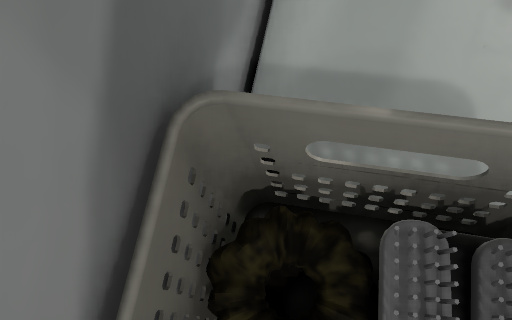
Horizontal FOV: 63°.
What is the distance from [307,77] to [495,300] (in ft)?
0.550

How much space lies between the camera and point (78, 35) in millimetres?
103

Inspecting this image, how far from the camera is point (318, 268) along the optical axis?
182 millimetres

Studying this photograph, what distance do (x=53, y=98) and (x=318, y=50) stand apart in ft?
0.685

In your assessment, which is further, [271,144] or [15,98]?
[271,144]

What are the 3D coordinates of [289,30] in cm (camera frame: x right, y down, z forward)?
(2.3, -8.8, 28.5)

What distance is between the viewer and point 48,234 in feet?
0.340

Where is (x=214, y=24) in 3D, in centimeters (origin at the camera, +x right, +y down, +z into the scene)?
(-2.0, -6.6, 20.4)

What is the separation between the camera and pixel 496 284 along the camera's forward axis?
0.507 ft

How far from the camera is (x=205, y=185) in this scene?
0.186 meters

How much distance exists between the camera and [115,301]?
5.77 inches

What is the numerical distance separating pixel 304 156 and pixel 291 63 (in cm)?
11.1

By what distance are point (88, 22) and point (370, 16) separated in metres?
0.221

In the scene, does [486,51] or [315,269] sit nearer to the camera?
[315,269]

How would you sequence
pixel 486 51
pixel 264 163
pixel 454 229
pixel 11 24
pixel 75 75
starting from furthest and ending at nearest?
pixel 486 51
pixel 454 229
pixel 264 163
pixel 75 75
pixel 11 24

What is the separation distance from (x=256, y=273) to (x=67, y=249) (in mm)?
90

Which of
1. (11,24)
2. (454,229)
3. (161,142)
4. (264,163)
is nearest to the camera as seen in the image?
(11,24)

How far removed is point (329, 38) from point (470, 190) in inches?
5.58

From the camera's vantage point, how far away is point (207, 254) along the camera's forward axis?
0.195m

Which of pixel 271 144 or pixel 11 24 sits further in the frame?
pixel 271 144

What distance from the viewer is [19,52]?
0.085 m

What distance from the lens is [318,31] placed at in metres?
0.282

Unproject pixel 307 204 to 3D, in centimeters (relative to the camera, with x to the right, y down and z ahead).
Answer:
(2.9, 2.5, 23.7)
